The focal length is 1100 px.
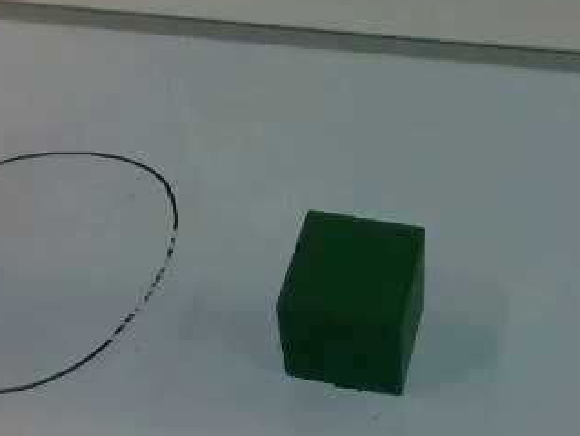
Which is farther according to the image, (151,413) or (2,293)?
(2,293)

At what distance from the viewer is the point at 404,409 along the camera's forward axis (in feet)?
1.401

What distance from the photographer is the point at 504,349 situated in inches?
17.42

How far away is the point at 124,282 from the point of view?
19.18 inches

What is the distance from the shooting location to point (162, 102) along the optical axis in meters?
0.570

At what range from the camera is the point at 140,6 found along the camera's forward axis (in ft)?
2.075

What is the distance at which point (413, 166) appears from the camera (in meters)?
0.523

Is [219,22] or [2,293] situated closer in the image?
[2,293]

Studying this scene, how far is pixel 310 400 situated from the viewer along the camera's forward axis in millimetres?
435

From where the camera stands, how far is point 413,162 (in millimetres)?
525

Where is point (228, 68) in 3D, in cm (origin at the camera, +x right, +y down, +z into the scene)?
(-3.2, -7.8, 58.5)

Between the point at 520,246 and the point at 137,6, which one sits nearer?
the point at 520,246

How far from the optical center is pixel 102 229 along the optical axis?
51.1cm

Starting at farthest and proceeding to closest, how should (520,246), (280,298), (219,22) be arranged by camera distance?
(219,22), (520,246), (280,298)

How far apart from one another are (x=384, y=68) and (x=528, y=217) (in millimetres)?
128

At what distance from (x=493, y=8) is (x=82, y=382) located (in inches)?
12.14

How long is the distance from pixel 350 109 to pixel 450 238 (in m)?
0.101

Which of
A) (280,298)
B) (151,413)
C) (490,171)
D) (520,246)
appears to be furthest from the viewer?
(490,171)

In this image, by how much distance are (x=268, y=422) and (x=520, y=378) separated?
0.332 ft

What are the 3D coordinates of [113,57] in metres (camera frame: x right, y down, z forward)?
(-0.092, -0.084, 0.598)

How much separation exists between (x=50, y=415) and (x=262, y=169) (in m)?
0.156

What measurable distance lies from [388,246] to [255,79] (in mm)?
186

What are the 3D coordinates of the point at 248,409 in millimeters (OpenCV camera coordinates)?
(-16, 75, 434)
